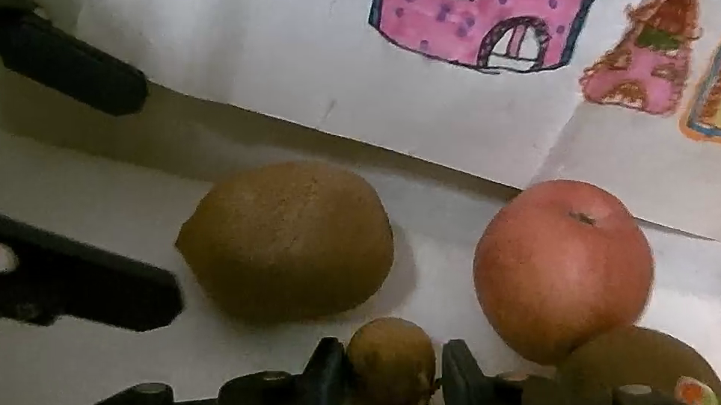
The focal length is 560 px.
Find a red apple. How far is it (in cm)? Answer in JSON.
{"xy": [563, 263], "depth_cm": 17.8}
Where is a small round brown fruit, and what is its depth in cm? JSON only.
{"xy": [393, 357], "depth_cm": 13.8}
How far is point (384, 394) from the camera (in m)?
0.138
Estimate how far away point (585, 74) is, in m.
0.192
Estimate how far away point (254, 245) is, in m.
0.159
